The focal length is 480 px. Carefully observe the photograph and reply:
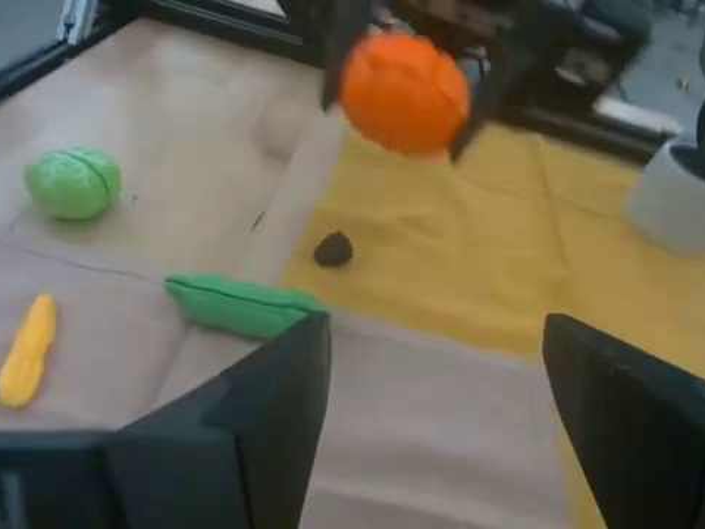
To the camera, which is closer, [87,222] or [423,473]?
[423,473]

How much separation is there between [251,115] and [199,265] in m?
0.205

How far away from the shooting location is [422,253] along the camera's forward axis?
376 mm

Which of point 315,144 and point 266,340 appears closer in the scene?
point 266,340

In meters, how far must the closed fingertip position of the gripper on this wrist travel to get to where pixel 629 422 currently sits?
0.045

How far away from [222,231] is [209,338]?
9.4 centimetres

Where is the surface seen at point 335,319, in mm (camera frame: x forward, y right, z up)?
(313, -11, -36)

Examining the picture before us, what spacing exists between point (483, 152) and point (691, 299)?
244 millimetres

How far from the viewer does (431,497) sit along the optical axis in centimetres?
24.4

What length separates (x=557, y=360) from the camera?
96 millimetres

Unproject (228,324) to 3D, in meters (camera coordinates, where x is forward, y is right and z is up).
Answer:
(0.278, -0.070, -0.034)

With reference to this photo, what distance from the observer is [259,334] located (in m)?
0.281

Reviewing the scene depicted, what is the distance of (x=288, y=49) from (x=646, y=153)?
46.1 cm

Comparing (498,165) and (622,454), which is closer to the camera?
(622,454)

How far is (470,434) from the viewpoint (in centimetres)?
27.3

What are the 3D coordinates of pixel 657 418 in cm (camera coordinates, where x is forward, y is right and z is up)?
(6.5, 4.3, -2.2)

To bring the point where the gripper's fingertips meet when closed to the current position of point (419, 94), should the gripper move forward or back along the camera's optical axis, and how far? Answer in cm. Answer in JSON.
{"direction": "forward", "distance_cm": 6.7}

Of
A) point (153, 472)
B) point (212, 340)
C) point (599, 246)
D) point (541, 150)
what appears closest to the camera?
point (153, 472)

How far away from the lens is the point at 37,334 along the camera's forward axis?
0.844 feet

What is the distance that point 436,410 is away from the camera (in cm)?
28.0

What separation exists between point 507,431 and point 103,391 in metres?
0.223

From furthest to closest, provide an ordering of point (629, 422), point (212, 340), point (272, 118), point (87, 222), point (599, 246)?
point (272, 118)
point (599, 246)
point (87, 222)
point (212, 340)
point (629, 422)

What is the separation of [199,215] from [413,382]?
0.194 m

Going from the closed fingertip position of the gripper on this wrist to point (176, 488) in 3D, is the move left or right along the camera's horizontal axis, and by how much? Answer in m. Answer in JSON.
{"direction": "left", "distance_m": 0.037}

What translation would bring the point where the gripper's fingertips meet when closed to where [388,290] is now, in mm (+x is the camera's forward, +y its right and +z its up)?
(232, 9, 0)

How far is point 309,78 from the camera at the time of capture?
54.9 centimetres

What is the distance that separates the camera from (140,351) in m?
0.270
